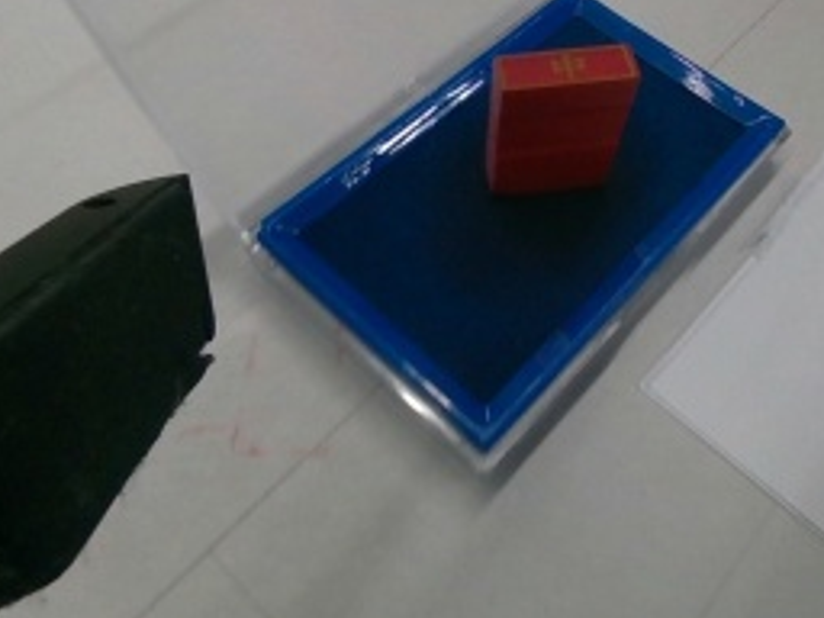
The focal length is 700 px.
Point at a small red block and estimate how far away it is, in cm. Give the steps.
Pixel: (558, 117)
Edge pixels: (490, 119), (626, 119)
Apparent size = 626 − 490 = 136 px
Real size ≈ 3.3 cm
Distance = focal length × real size ÷ apparent size = 700 × 3.3 ÷ 136 = 17.0 cm
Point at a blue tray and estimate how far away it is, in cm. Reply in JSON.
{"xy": [500, 304], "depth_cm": 17.5}
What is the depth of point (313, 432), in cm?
17.1
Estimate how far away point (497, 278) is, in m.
0.178
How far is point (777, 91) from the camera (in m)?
0.234
